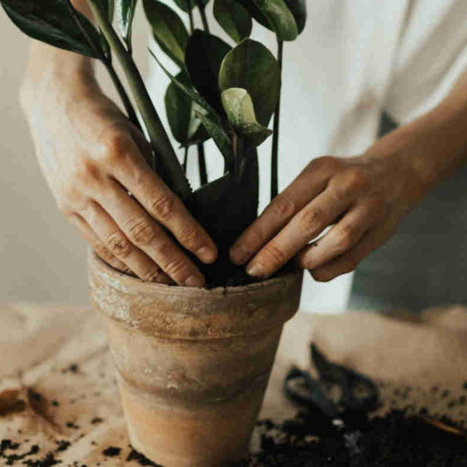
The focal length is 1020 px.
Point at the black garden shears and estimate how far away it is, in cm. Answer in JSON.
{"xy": [320, 398], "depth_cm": 85.7}
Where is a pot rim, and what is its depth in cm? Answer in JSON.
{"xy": [186, 289], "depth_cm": 70.2}
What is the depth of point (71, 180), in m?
0.730
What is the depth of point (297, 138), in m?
1.060
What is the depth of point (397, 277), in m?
1.134
